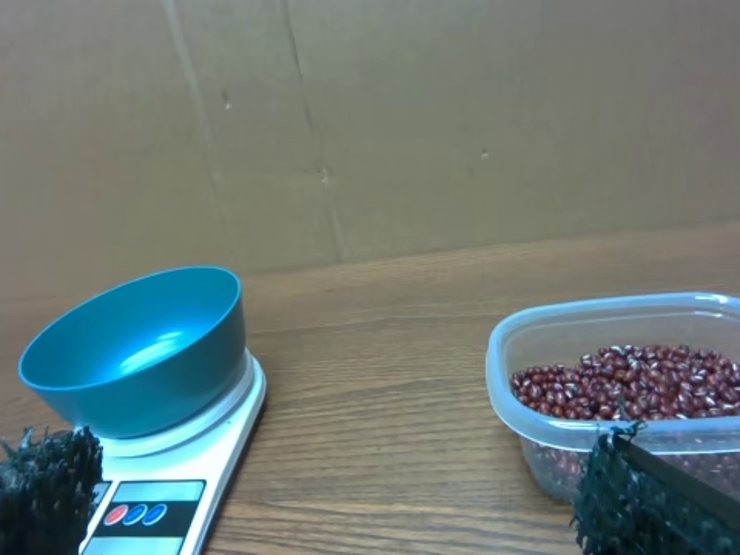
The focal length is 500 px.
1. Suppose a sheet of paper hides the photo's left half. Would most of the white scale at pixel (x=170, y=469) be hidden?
Yes
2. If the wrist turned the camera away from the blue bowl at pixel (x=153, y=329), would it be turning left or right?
Right
